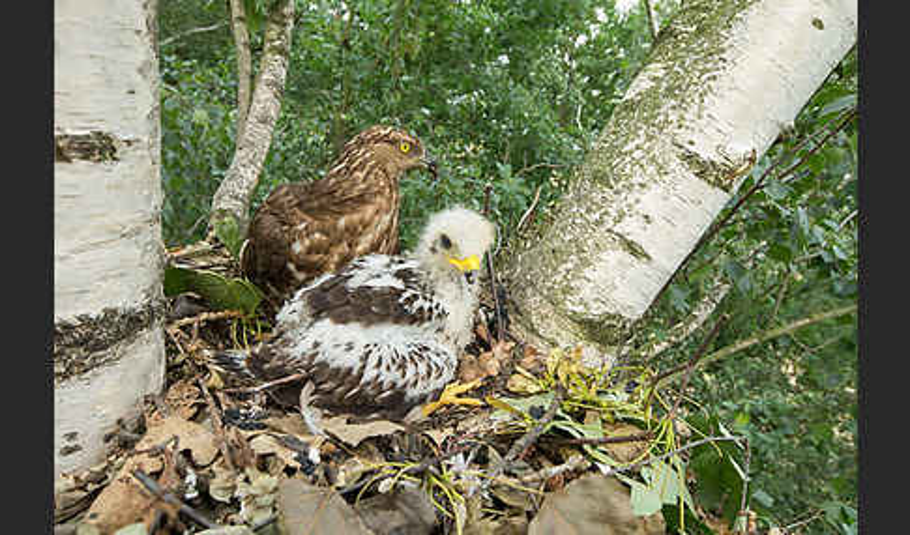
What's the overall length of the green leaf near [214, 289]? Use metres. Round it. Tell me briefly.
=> About 0.16 m, I think.
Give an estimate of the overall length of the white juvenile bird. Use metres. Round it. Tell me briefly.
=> Approximately 0.42 m.
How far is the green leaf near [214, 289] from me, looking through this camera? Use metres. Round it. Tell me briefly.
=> Estimated at 1.11 m.
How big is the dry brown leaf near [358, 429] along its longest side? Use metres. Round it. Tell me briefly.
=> Around 0.10 m, longest side.
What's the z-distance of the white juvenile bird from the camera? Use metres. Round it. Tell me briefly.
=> Estimated at 1.08 m.
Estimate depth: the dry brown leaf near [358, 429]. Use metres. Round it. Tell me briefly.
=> I'd estimate 0.88 m.
